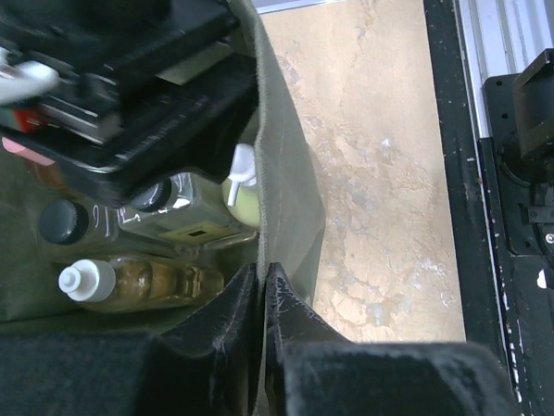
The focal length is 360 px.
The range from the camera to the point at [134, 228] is 29 cm.
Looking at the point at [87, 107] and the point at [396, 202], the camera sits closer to the point at [87, 107].
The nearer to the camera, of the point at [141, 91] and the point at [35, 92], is the point at [35, 92].
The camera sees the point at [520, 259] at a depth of 36 cm.
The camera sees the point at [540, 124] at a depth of 26 cm.
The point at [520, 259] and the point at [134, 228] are 37 cm apart.
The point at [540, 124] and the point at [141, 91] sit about 28 cm from each other.
